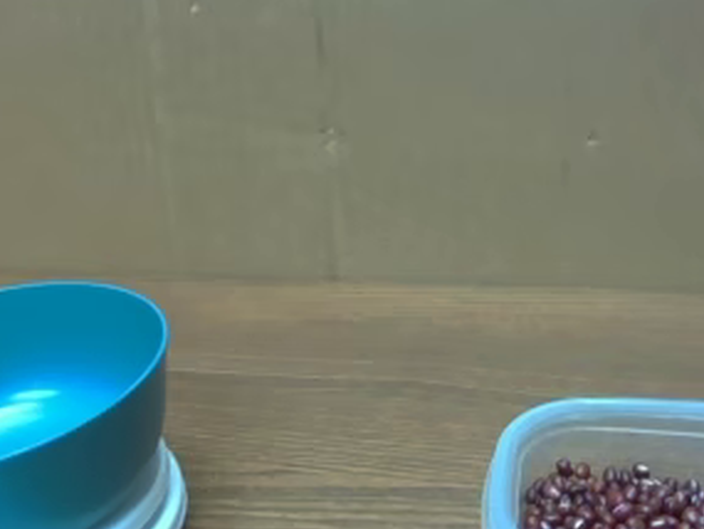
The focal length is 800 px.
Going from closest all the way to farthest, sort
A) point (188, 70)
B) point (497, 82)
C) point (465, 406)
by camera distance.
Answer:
1. point (465, 406)
2. point (497, 82)
3. point (188, 70)

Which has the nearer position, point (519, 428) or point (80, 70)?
point (519, 428)

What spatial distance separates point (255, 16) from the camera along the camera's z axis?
1.980 ft

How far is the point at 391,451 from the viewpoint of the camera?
1.443 feet

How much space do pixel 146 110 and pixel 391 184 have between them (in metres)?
0.209

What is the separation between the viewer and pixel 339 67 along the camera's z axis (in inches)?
23.74

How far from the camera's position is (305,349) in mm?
556

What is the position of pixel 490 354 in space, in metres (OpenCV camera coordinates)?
(0.091, 0.060, 0.538)

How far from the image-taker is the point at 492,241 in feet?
2.051

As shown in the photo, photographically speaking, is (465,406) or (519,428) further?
(465,406)

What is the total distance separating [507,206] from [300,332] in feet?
0.599

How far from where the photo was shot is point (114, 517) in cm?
33.1

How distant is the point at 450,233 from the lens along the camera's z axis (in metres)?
0.630

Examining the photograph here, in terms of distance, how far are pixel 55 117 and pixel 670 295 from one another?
1.687ft

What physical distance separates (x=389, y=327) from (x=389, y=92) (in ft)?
0.569

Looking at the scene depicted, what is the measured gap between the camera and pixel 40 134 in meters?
0.684

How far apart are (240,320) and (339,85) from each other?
0.630 feet

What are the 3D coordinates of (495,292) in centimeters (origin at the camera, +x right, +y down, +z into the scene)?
(11.0, 2.3, 62.8)

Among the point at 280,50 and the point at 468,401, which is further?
the point at 280,50

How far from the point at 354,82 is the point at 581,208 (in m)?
0.191

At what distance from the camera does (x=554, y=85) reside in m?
0.573

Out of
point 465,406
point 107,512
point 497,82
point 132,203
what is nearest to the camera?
point 107,512

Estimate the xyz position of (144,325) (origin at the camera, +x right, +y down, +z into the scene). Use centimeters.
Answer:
(-10.1, 3.0, 38.3)
